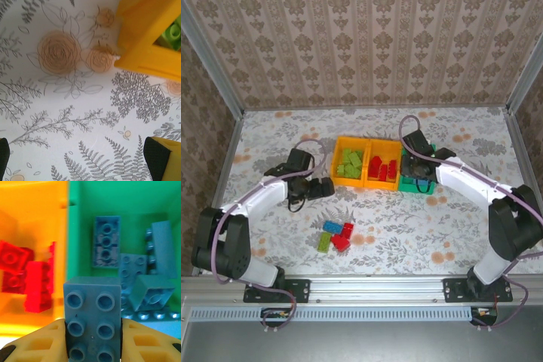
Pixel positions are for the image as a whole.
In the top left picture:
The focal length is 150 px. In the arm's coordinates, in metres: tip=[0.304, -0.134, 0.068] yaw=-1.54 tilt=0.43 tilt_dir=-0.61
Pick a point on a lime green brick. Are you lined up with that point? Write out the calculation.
Lime green brick: at (177, 32)
Going straight down, the gripper lands at: (60, 120)
Error right in the image ≈ 0.115 m
Error up in the image ≈ 0.085 m
Image right, in the arm's axes = (cos(yaw), sin(yaw)) = (cos(-1.54), sin(-1.54)) = (0.031, -1.000)
Image up, in the arm's axes = (-sin(yaw), cos(yaw)) = (1.000, 0.031)
Move = error right × image right + error up × image up = 0.115 × (0.031, -1.000) + 0.085 × (1.000, 0.031) = (0.089, -0.112) m
New position = tip + move = (0.304, -0.134) + (0.089, -0.112) = (0.393, -0.246) m
Length of the move = √(0.089² + (-0.112)²) = 0.143 m
Lined up (within 0.02 m)? 0.143 ≥ 0.02, so no
